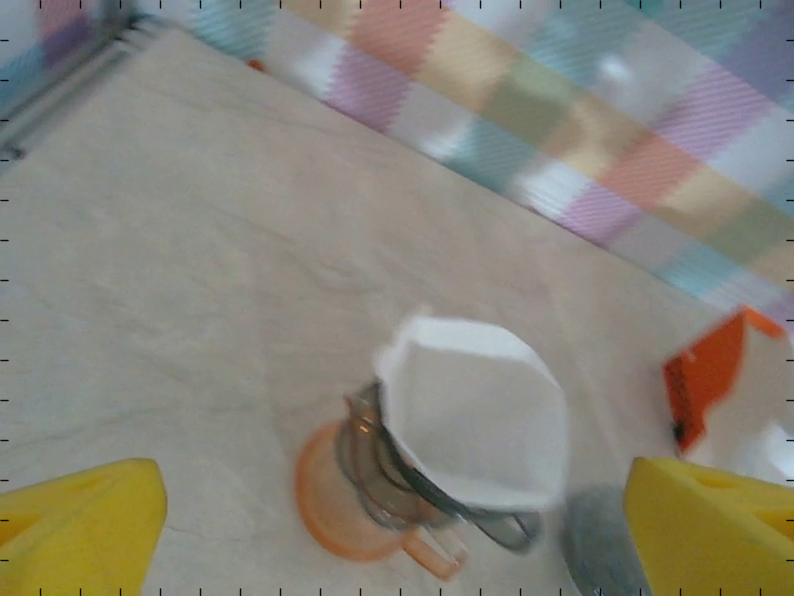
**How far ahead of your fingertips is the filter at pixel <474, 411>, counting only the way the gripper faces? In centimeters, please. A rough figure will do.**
14 cm

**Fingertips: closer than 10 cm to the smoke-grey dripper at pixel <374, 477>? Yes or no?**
no

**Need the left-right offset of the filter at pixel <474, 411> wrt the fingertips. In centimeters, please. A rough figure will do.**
right by 5 cm

